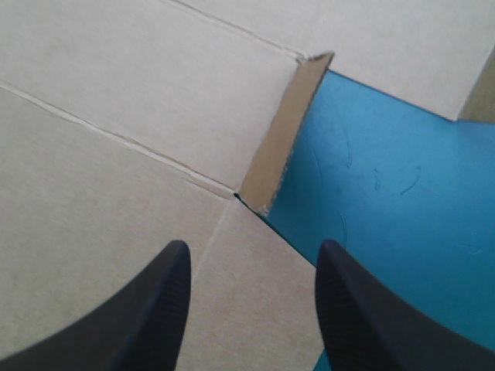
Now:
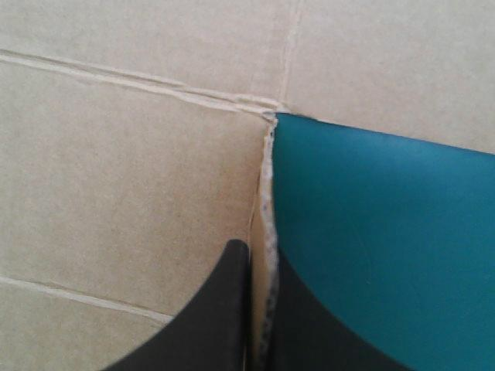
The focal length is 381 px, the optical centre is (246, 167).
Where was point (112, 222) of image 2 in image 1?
[200, 108]
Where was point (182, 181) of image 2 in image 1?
[250, 87]
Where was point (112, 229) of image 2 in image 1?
[199, 112]
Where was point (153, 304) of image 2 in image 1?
[212, 168]
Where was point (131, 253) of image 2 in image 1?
[206, 131]
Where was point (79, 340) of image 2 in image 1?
[153, 191]
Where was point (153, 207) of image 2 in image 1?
[229, 101]
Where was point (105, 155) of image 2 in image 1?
[208, 65]
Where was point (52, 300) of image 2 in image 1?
[144, 158]
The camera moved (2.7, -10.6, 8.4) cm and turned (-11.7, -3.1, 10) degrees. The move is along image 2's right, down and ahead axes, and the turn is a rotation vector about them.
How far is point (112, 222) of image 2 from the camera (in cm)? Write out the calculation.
In image 1: (200, 108)
Lens distortion: small
With the camera's turn undone = (200, 108) rotated by (11.7, 3.1, -10) degrees = (202, 33)
Shift in y = 33 - 222 = -189 px
Pixels from centre = 33 - 167 = -134 px
Depth = (focal length × move down - pixels from centre × move ahead) / shift = (381 × (-10.6) - (-134) × 8.4) / (-189) = (-4038.6 - (-1125.6)) / (-189) = -2913 / (-189) = 15.4 cm
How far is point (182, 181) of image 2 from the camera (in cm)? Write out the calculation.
In image 1: (250, 87)
Lens distortion: small
With the camera's turn undone = (250, 87) rotated by (11.7, 3.1, -10) degrees = (250, 0)
Shift in y = 0 - 181 = -181 px
Pixels from centre = 0 - 167 = -167 px
Depth = (focal length × move down - pixels from centre × move ahead) / shift = (381 × (-10.6) - (-167) × 8.4) / (-181) = (-4038.6 - (-1402.8)) / (-181) = -2635.8 / (-181) = 14.6 cm
